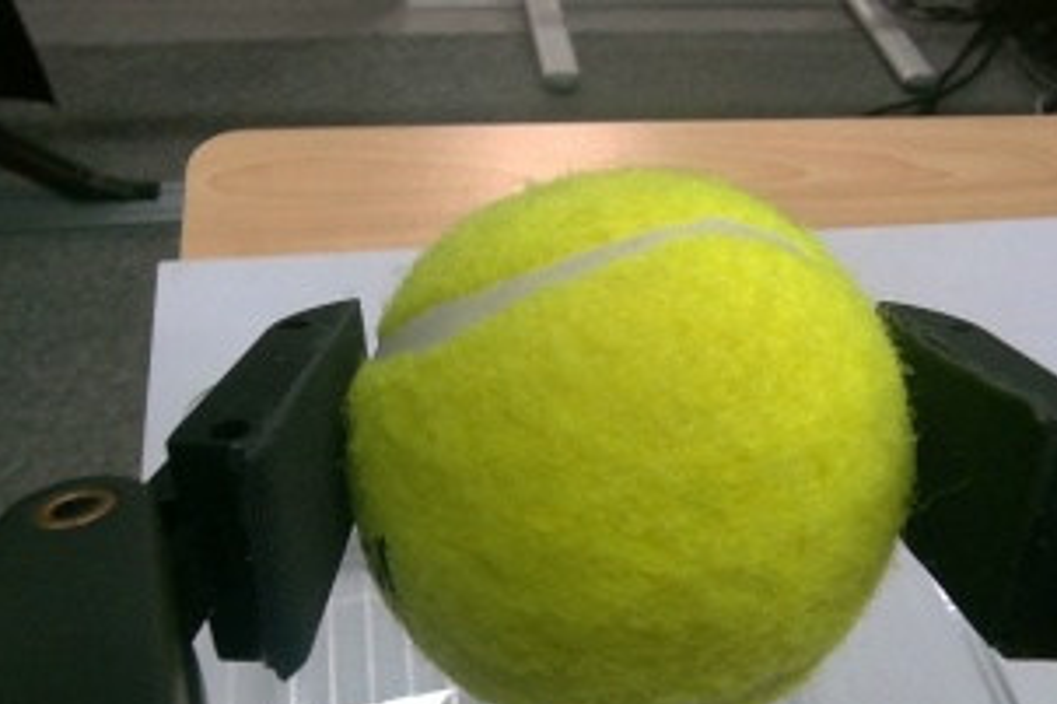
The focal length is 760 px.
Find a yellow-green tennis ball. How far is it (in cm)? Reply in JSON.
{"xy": [631, 429], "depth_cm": 7.5}
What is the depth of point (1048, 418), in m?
0.077
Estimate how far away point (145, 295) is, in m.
1.081
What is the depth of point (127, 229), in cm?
113.8
